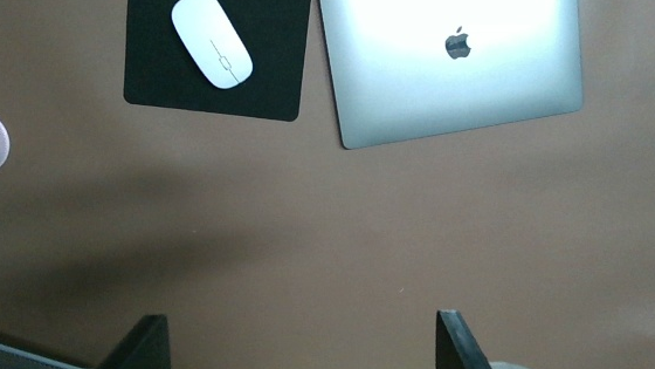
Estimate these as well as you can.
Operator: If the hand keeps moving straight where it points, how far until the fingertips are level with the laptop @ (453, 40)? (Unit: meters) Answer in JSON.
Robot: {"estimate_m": 0.386}
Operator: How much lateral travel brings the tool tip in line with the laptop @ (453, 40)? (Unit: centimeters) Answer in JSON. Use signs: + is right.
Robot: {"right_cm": 15.1}
